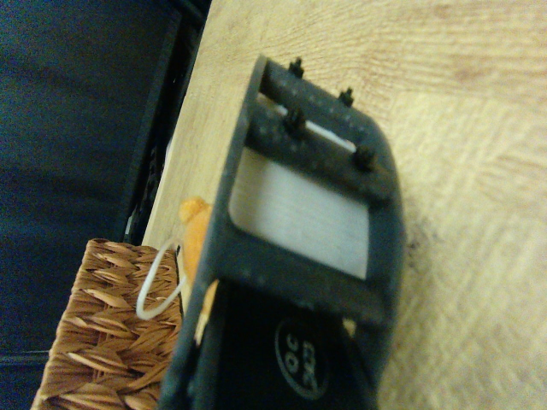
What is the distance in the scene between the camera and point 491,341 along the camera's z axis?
45mm

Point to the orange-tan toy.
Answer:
(194,231)

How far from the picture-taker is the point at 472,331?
48mm

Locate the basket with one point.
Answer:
(102,342)

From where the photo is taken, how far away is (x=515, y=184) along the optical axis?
4.9 cm

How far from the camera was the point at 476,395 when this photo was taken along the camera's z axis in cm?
4.4

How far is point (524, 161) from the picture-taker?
0.049 metres

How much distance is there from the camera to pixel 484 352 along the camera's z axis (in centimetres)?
4.5

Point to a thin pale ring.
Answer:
(159, 280)

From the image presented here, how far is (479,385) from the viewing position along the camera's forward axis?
44 mm
